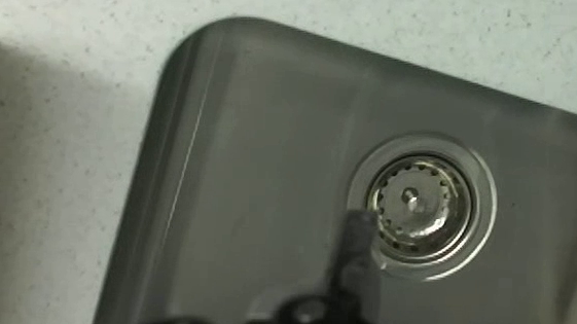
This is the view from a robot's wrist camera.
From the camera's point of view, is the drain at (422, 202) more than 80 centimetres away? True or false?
False
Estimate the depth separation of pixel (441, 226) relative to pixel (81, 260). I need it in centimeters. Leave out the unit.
17.7
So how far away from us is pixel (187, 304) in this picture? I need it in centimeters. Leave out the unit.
57.5
